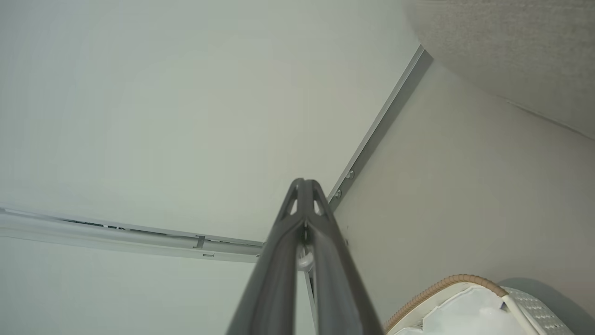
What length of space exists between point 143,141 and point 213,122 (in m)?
0.198

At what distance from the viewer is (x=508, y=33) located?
7.03 inches

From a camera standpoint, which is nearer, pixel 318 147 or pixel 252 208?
pixel 318 147

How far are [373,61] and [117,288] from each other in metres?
0.914

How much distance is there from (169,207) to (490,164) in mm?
884

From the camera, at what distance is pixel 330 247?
0.229 feet

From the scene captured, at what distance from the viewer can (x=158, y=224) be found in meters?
0.803

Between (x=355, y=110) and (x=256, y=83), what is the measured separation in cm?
29.1

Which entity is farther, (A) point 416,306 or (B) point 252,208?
(B) point 252,208

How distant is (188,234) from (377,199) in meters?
0.692

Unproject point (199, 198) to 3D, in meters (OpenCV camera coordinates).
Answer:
(-0.327, 0.107, 0.764)

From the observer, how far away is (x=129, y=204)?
73.1 centimetres

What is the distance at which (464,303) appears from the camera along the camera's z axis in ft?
1.132

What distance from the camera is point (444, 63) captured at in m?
0.331

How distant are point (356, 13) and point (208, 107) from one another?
0.431m

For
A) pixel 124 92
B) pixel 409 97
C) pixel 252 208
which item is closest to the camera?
pixel 124 92

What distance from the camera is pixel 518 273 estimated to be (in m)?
0.363

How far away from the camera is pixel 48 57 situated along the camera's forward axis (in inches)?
18.34

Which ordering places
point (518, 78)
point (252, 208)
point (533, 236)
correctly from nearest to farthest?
point (518, 78) < point (533, 236) < point (252, 208)

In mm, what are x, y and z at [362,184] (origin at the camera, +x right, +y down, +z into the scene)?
(233, 60, 807)

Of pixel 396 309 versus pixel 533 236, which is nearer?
pixel 533 236

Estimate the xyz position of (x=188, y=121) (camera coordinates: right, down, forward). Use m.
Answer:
(-0.292, -0.123, 0.610)

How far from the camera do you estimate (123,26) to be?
0.468 metres
